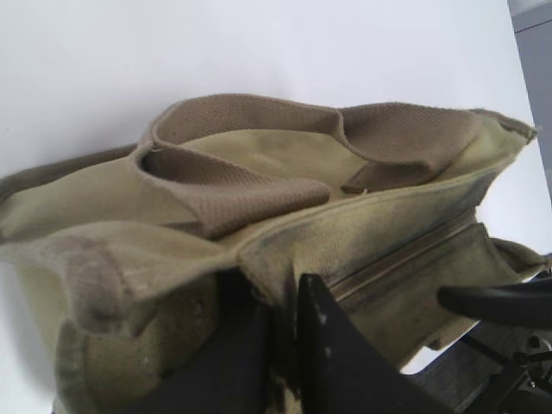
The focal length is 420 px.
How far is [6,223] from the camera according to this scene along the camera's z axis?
0.745ft

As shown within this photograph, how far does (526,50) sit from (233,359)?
0.80 meters

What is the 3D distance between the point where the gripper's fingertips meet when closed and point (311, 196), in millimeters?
38

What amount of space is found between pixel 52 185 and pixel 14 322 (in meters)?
0.08

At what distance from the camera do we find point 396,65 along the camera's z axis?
1.493 feet

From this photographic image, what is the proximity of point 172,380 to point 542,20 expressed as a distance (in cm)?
79.2

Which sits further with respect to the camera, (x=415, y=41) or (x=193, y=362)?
(x=415, y=41)

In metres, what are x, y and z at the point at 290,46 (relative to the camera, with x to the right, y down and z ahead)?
(0.013, -0.130, 0.376)

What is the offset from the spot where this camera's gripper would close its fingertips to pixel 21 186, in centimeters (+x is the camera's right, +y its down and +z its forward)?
(-14.9, -3.9, 12.7)

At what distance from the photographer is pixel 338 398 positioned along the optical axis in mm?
64

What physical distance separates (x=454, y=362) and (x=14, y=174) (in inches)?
66.44

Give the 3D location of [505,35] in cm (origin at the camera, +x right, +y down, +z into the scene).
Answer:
(31.7, -21.7, 59.1)

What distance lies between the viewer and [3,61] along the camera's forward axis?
254 millimetres

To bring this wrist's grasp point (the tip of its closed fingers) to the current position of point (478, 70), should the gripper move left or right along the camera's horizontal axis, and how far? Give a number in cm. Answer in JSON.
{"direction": "right", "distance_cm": 25.5}

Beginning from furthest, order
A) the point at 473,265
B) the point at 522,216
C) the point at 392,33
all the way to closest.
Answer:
the point at 522,216 → the point at 392,33 → the point at 473,265

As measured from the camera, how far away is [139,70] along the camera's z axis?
29.8 centimetres

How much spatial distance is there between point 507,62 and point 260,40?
40.7 centimetres

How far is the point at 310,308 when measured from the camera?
3.78 inches

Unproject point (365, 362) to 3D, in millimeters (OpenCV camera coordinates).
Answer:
(16, 30, 76)

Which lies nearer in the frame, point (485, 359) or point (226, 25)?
point (226, 25)

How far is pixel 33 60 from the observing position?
262 mm

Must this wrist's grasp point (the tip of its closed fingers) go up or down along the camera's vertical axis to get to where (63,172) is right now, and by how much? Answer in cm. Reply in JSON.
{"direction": "up", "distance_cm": 4.8}

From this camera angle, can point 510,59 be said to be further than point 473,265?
Yes

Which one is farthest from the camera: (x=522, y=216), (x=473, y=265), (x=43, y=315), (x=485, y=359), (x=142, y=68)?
(x=485, y=359)

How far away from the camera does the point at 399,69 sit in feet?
1.50

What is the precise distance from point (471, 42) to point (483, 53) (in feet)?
0.09

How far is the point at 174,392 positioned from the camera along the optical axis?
2.57 inches
